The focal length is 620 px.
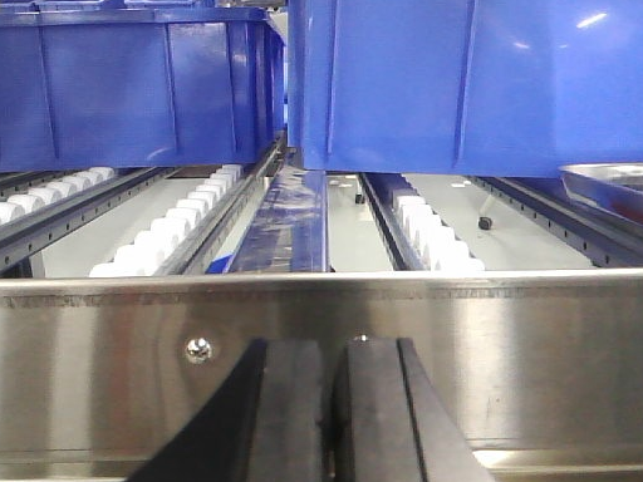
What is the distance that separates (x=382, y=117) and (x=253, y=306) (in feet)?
0.966

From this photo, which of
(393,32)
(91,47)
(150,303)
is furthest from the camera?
(91,47)

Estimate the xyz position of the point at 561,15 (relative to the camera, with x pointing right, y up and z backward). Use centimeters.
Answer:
(17.7, 16.6, -45.0)

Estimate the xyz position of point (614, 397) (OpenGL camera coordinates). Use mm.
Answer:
(107, -57, -232)

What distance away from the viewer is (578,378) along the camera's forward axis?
0.230 m

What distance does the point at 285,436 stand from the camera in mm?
82

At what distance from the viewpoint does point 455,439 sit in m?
0.083

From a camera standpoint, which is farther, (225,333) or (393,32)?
(393,32)

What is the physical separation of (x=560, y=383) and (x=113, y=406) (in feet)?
0.528

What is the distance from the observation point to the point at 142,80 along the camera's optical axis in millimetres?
669

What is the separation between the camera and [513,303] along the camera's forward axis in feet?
0.729

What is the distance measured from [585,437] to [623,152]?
31.5 cm

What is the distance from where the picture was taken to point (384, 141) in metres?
0.483

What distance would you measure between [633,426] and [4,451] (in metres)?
0.228

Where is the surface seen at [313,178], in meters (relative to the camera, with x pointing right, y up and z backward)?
(-0.006, 0.048, -0.472)

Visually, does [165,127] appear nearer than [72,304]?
No

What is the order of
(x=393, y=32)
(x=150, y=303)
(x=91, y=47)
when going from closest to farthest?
(x=150, y=303)
(x=393, y=32)
(x=91, y=47)

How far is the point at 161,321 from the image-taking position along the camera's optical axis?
219 mm

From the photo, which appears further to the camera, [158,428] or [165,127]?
[165,127]

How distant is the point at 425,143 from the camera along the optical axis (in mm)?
482

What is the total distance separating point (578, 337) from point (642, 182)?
0.273m

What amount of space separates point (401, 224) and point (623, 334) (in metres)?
0.251

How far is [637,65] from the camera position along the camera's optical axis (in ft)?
1.549
